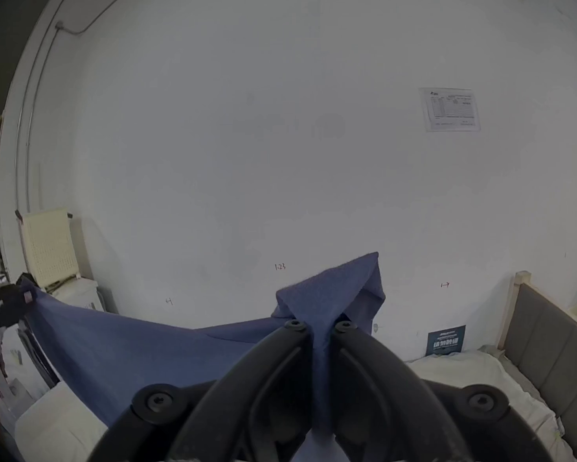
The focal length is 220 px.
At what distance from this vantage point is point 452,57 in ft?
1.584

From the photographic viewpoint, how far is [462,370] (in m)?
0.558

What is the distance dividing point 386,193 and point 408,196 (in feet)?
0.246

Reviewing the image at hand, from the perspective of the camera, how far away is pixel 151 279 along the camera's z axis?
1.035 metres

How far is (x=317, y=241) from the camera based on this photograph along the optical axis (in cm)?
76.0

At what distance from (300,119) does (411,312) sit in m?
0.812

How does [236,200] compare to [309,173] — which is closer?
[309,173]

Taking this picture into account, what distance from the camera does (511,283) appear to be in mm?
574

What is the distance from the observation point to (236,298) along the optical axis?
897mm

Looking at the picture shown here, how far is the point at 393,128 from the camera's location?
61.7 centimetres

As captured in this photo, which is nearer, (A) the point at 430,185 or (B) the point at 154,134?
(A) the point at 430,185

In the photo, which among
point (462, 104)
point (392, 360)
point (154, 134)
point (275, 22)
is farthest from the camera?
point (154, 134)

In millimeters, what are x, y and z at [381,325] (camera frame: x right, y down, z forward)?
(346, 371, 765)

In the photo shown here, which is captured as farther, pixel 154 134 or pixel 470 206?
pixel 154 134

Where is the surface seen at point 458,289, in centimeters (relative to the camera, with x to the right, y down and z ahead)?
(62.9, 23.8, 66.0)

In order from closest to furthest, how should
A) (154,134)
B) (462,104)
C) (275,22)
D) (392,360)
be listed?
(392,360), (462,104), (275,22), (154,134)

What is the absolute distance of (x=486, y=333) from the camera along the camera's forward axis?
647mm

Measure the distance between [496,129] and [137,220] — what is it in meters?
1.611

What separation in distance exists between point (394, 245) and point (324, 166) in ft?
1.168

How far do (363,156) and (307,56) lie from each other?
0.421 meters

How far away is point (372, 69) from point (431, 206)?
51.2cm

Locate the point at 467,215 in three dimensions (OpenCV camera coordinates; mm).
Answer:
(617, -45, 603)

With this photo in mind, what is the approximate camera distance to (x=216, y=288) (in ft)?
3.001
